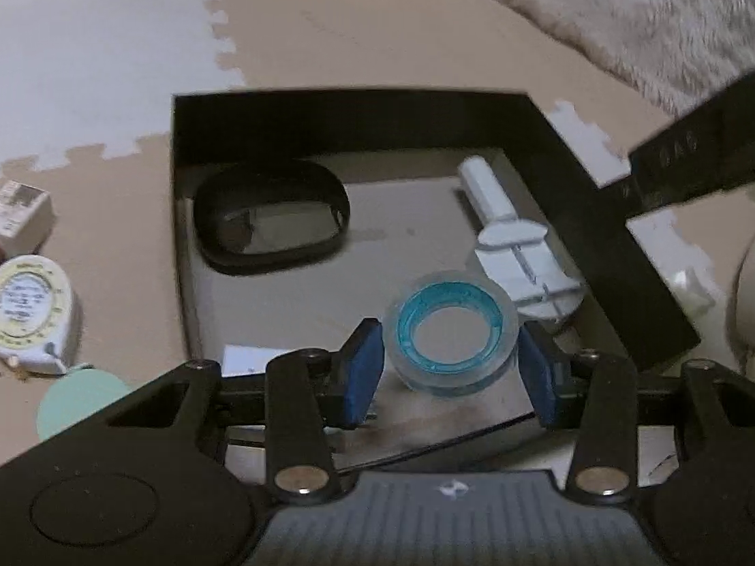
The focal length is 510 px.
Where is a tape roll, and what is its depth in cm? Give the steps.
Pixel: (436, 292)
Opposite edges: (385, 319), (514, 349)
Size in pixels = sqrt((514 - 385)^2 + (349 - 319)^2) = 132 px
Actual size ≈ 3.9 cm
Distance from the camera = focal length * actual size / size in pixels = 510 * 3.9 / 132 = 15.1 cm
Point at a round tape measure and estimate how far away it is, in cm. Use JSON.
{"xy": [27, 313], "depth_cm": 15.8}
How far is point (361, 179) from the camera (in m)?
0.290
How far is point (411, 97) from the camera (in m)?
0.264
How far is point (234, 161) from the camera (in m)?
0.244
